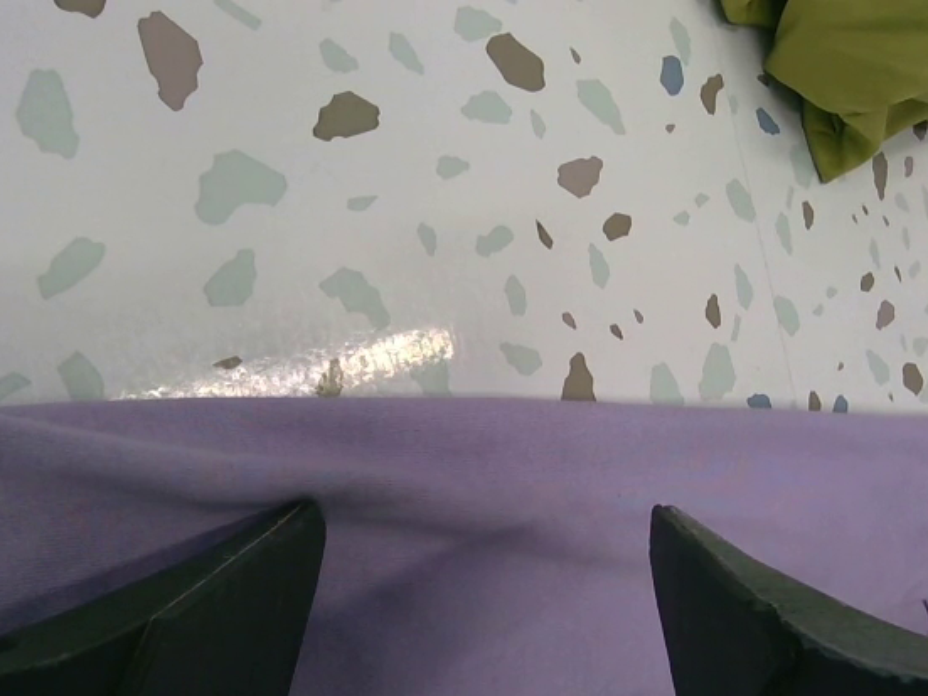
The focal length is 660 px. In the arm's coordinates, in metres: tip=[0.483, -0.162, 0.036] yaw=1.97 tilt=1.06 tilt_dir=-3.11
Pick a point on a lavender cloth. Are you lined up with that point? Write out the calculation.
Lavender cloth: pixel (484, 658)
Going straight down, the gripper lands at: (442, 514)
Offset right in the image ~ 0.014 m
Offset up in the image ~ -0.039 m
Image right, in the arm's axes = (cos(yaw), sin(yaw)) = (cos(1.97), sin(1.97)) = (-0.389, 0.921)
Image up, in the arm's axes = (-sin(yaw), cos(yaw)) = (-0.921, -0.389)
Move = offset right * image right + offset up * image up = 0.014 * (-0.389, 0.921) + (-0.039) * (-0.921, -0.389) = (0.030, 0.028) m
Goal = tip + move = (0.483, -0.162) + (0.030, 0.028) = (0.513, -0.134) m
Distance to move = sqrt(0.030**2 + 0.028**2) = 0.041 m
Lined up (within 0.02 m)? 0.041 >= 0.02, so no
